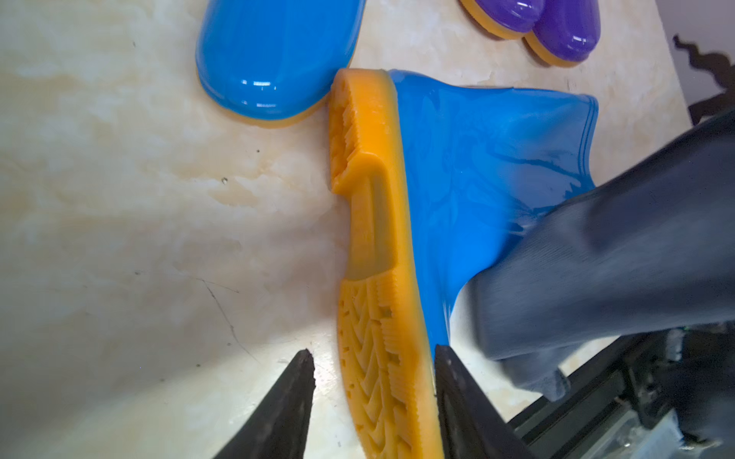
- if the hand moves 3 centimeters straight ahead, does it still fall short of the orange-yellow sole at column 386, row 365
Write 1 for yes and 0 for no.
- 0
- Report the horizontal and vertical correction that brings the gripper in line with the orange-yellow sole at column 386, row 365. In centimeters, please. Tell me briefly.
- 0.7 centimeters to the right and 2.1 centimeters down.
